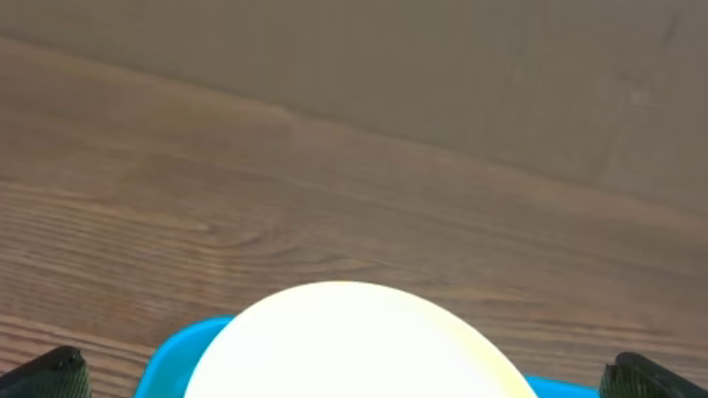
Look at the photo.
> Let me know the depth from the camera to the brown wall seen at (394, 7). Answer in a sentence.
The depth is 56.3 cm.
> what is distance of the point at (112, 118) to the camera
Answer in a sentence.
It's 49.0 cm away.
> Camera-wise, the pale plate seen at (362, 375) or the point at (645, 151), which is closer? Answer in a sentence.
That's the pale plate seen at (362, 375).
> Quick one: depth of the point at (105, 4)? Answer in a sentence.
It's about 57.1 cm away.
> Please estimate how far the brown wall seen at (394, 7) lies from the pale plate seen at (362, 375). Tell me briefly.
About 40.4 cm, straight-line.
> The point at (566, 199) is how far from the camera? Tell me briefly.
59.9 cm.
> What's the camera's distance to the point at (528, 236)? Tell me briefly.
50.5 cm, roughly.
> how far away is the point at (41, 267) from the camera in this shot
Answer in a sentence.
The camera is 31.7 cm from the point at (41, 267).
